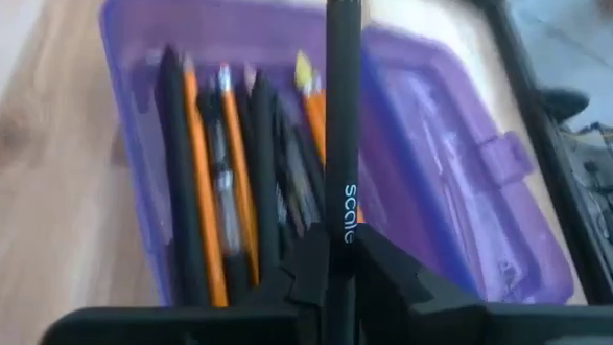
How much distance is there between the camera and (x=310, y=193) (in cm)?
17.5

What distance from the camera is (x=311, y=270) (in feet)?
0.237

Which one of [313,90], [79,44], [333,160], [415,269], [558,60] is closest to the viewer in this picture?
[415,269]

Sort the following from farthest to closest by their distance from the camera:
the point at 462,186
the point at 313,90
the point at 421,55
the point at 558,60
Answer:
the point at 558,60 > the point at 421,55 > the point at 462,186 > the point at 313,90

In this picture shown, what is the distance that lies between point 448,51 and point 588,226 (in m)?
0.197

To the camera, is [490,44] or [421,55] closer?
[421,55]

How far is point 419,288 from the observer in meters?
0.065

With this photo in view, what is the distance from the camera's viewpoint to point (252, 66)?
0.657ft

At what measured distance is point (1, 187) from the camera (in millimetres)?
126

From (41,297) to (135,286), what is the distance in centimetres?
3.0

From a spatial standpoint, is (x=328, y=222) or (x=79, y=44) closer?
(x=328, y=222)

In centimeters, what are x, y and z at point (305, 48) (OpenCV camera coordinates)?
(-0.1, -7.7, 21.2)

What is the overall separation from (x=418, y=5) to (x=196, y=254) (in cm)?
33.2

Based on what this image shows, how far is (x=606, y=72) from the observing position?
333.5 centimetres

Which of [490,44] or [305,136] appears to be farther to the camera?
[490,44]

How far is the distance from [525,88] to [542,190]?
0.116 metres

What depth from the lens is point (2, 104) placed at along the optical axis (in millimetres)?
138

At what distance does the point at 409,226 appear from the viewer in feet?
0.658

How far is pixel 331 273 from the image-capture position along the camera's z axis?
9.4 cm

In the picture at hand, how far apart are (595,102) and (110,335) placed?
3863 mm

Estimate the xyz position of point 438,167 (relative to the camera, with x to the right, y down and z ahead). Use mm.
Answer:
(100, -4, 256)

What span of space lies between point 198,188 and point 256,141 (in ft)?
0.128

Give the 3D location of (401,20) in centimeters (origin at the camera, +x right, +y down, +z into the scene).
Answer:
(8.9, -14.3, 32.0)
